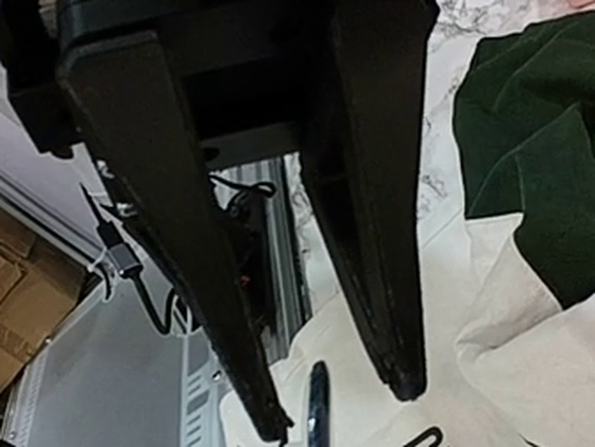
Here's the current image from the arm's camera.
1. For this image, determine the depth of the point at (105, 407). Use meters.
0.611 m.
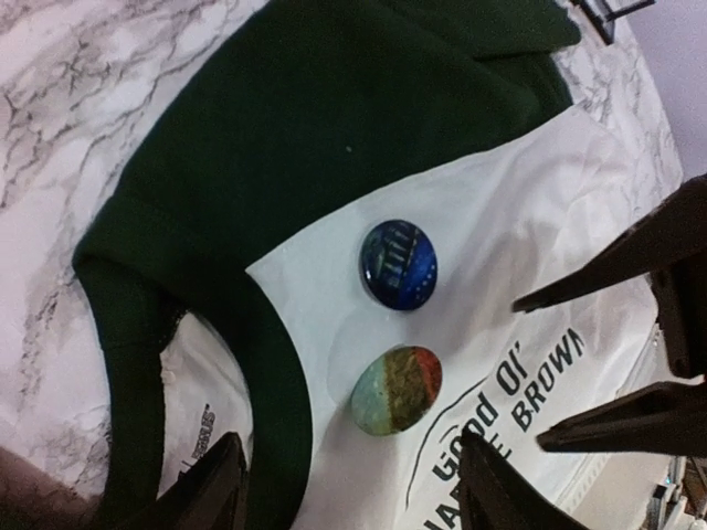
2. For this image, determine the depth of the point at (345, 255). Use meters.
0.167 m.
